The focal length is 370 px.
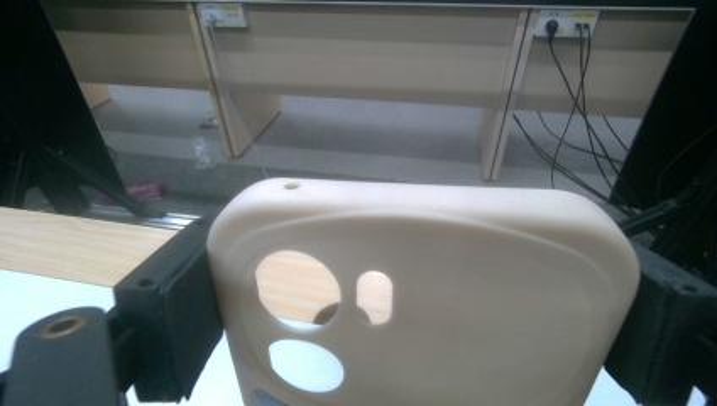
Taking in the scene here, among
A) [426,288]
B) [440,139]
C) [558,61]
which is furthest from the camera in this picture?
[440,139]

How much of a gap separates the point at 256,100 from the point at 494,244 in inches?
76.89

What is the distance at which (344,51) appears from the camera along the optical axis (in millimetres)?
1408

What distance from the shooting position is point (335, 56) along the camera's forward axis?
4.676 ft

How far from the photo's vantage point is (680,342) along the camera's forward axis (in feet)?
0.212

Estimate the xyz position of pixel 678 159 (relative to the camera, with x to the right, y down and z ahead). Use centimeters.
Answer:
(89.4, -12.2, 101.8)

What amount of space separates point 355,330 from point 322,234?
2.4 centimetres

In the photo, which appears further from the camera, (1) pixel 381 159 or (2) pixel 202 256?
(1) pixel 381 159

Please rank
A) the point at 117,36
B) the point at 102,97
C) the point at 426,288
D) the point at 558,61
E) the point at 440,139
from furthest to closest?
the point at 102,97 > the point at 440,139 > the point at 117,36 > the point at 558,61 > the point at 426,288

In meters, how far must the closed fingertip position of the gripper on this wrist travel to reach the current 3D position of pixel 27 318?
0.349

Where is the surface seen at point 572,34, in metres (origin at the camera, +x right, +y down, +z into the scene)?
(0.688, -0.544, 1.173)

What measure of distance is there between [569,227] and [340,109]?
225.3cm

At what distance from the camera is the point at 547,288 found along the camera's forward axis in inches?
2.66

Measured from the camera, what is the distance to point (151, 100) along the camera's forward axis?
7.771 ft

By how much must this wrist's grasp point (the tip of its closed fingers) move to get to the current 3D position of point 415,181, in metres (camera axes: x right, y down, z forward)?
(0.239, -0.101, 1.501)

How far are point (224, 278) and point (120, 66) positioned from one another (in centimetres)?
195.0

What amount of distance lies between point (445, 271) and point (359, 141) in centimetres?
187.6

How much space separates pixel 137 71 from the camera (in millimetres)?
1614

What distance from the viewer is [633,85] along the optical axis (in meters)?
1.243

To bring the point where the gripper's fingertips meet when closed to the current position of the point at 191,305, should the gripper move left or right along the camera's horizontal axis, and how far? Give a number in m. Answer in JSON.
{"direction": "left", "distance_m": 0.041}

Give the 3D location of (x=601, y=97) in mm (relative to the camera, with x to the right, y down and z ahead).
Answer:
(855, -375, 1285)

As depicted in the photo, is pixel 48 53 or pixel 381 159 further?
pixel 381 159

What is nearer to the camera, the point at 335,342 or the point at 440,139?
the point at 335,342

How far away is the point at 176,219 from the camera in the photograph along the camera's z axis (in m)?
1.403

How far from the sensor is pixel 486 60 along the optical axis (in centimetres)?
132.6

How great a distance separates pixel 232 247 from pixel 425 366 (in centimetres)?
4.8

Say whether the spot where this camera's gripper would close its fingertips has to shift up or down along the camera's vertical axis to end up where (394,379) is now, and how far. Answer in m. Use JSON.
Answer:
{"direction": "down", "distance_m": 0.033}
